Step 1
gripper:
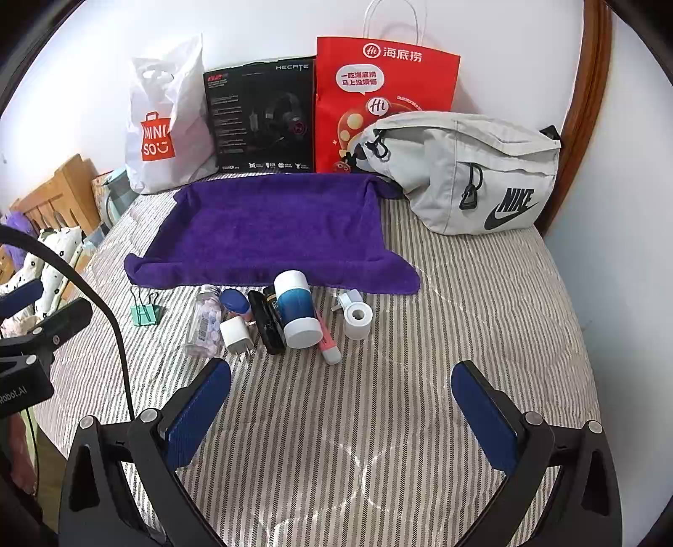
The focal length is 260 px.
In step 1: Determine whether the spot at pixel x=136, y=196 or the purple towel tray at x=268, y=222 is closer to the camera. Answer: purple towel tray at x=268, y=222
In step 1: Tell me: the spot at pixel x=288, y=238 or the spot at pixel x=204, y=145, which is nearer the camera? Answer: spot at pixel x=288, y=238
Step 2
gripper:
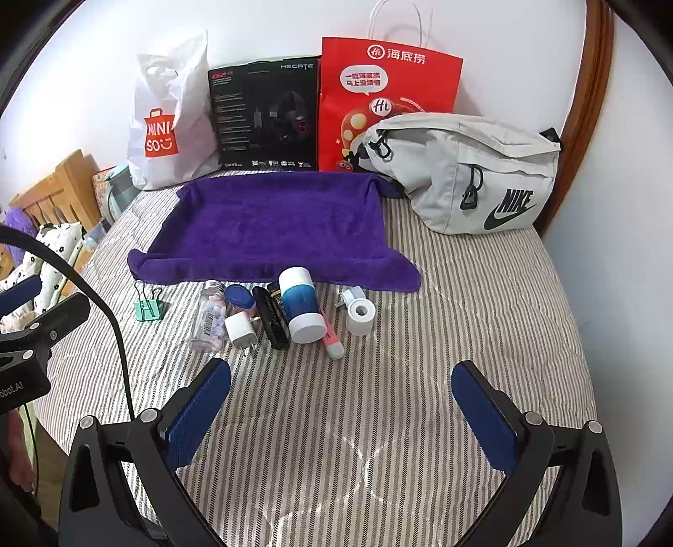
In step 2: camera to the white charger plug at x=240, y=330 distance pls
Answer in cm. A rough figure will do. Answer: 25
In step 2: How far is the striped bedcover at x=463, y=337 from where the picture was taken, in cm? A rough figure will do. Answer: 28
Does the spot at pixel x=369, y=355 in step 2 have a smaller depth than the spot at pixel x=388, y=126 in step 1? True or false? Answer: true
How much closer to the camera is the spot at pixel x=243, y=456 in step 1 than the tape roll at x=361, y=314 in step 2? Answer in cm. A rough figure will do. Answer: 8
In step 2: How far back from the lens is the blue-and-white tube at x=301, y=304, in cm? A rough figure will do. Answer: 25
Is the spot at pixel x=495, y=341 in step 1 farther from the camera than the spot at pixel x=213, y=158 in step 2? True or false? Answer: false
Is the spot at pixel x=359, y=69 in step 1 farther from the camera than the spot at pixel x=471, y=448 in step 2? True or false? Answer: true
